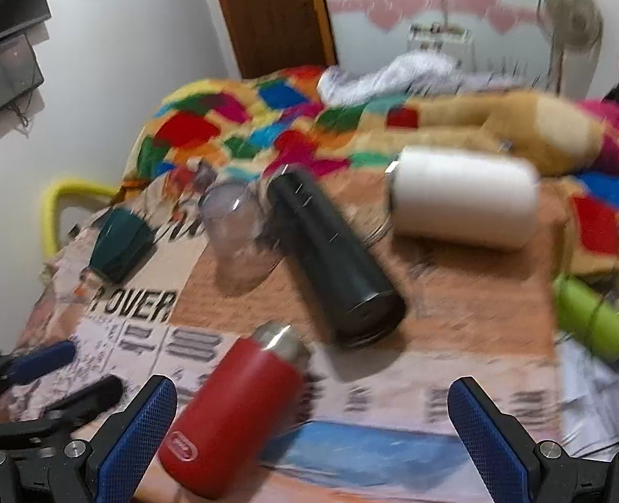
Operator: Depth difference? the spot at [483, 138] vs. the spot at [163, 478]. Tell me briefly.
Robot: It's 34.2 cm deeper.
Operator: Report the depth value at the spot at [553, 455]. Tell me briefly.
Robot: About 5.5 cm.
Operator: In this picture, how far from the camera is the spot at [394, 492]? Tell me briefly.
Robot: The depth is 16.4 cm.
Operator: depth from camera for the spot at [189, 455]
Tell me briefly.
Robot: Close to 15.7 cm.
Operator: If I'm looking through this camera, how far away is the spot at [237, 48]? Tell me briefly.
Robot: I'd say 243.9 cm.
